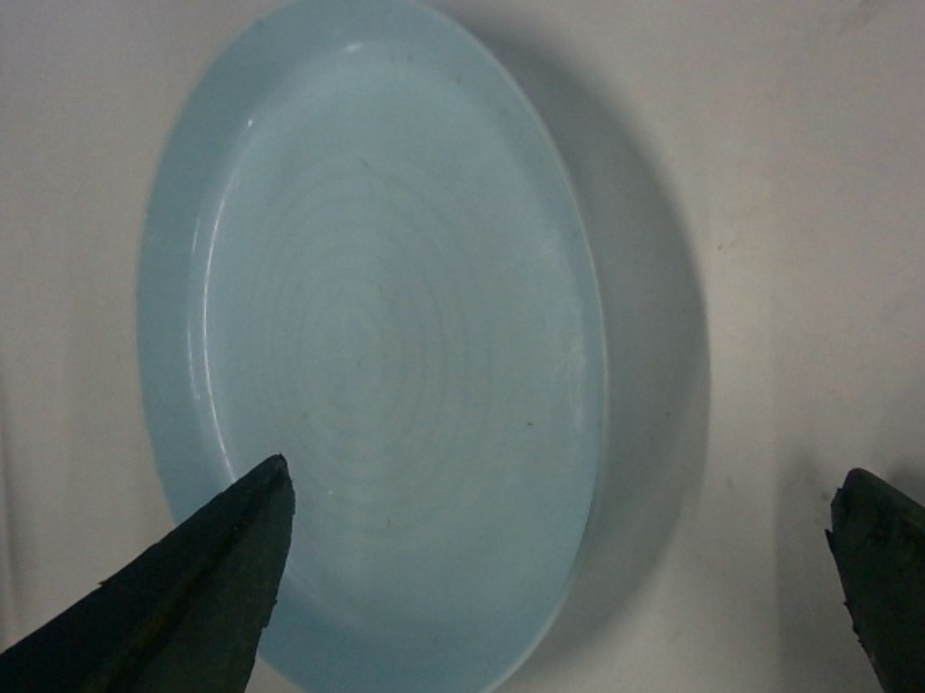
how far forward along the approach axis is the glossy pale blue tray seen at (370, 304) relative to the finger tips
approx. 8 cm
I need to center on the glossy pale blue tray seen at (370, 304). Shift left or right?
left
